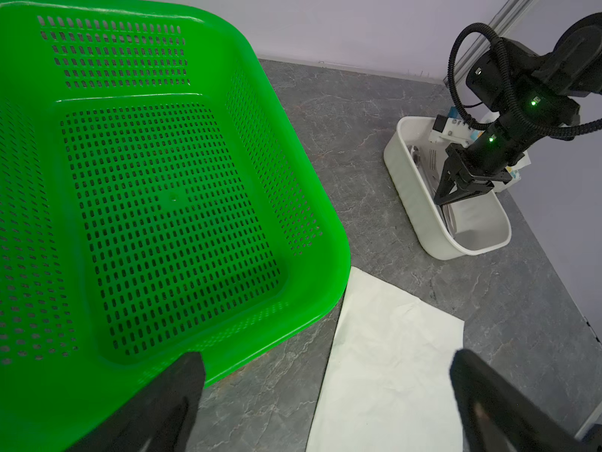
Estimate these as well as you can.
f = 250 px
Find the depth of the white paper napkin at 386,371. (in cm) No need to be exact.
31 centimetres
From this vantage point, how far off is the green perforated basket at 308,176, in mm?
272 millimetres
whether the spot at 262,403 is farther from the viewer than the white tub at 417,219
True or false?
false
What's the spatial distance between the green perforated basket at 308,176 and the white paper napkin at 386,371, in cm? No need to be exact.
24 centimetres
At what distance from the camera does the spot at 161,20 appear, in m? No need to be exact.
0.31 metres
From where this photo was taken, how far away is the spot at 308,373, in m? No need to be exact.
0.29 metres
